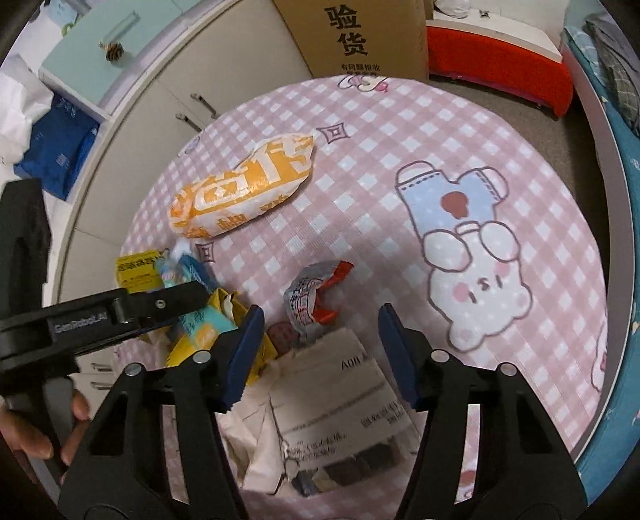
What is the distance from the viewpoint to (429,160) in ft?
0.548

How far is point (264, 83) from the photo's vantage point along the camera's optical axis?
68.6cm

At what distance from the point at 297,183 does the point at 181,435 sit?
0.168 m

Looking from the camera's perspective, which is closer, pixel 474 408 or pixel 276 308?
pixel 474 408

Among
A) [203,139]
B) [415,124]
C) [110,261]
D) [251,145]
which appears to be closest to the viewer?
[415,124]

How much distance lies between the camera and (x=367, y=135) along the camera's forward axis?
18.9 cm

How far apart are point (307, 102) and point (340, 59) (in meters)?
0.753

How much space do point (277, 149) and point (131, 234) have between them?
26.4cm

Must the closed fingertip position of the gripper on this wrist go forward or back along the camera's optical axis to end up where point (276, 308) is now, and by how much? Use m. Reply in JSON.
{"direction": "forward", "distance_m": 0.047}

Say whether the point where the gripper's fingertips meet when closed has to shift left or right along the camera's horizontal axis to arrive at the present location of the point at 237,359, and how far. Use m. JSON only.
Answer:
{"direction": "left", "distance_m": 0.032}

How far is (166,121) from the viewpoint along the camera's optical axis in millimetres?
452

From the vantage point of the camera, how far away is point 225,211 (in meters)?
0.172

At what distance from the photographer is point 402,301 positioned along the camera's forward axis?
5.89 inches

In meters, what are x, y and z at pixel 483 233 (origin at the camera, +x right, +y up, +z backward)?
(0.109, 0.010, -0.142)

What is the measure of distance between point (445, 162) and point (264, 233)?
15.3 centimetres

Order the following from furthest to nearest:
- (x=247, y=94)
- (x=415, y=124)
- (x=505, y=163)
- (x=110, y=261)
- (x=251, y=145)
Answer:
(x=247, y=94) > (x=110, y=261) > (x=251, y=145) > (x=415, y=124) > (x=505, y=163)

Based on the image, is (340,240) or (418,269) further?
(340,240)

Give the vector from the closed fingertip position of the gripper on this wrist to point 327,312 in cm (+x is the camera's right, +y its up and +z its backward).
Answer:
(0.2, -0.4, -2.2)

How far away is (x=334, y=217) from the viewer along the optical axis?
7.08 inches

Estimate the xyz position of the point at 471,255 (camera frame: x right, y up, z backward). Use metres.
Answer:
(0.097, -0.005, -0.141)

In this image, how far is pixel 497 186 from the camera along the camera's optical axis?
145mm

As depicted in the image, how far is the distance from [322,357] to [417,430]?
81 millimetres

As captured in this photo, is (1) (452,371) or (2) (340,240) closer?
(1) (452,371)

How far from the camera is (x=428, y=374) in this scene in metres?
0.069

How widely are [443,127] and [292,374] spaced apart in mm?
217

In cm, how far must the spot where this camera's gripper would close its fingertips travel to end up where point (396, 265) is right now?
6.0

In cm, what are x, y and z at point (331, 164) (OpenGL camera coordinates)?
(0.7, 6.8, -19.3)
